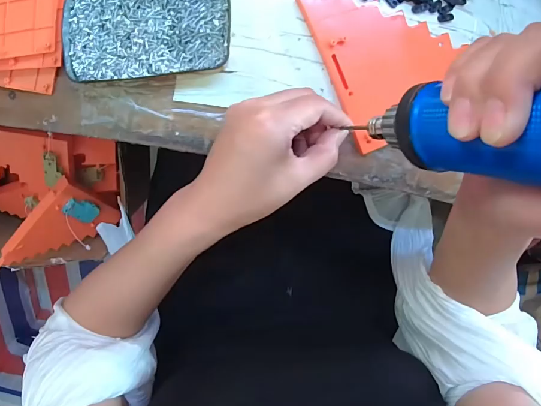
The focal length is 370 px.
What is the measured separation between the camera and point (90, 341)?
0.846 feet

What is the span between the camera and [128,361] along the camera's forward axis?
0.257 m

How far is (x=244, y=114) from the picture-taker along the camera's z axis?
223mm

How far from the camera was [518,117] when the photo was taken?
0.092 metres

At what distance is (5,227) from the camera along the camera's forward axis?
0.644 metres

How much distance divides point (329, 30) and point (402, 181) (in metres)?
0.140

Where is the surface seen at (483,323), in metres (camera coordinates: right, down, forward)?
(0.164, 0.092, 0.238)

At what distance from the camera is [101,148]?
528 mm

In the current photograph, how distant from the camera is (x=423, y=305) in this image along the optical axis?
0.292 meters

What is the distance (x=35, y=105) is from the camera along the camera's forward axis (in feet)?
0.869

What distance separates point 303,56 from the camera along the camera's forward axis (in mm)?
276

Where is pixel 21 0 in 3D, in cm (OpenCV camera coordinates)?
(-20.2, -16.7, 21.5)

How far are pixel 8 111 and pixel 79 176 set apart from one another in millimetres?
296

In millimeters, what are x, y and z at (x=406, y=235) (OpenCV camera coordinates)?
(160, 37, 415)
